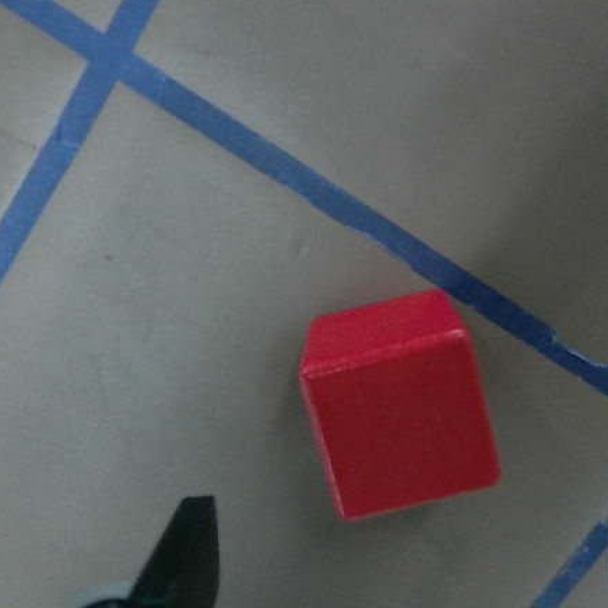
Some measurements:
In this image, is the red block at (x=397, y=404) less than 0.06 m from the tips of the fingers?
yep

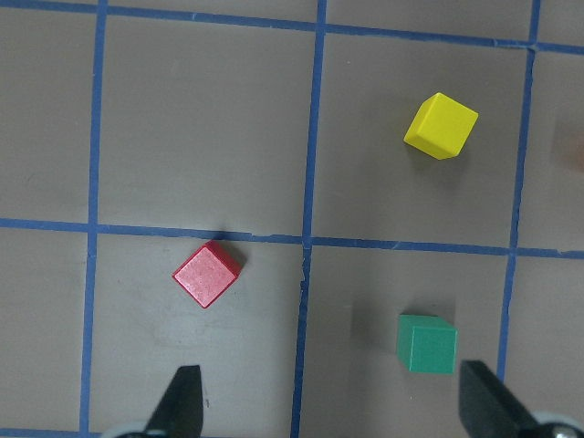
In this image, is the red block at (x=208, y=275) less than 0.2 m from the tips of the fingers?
nope

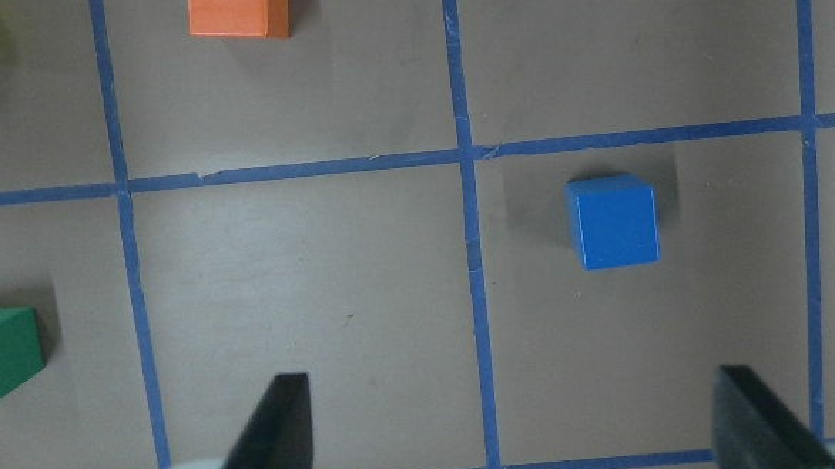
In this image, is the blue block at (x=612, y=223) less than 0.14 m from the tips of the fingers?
nope

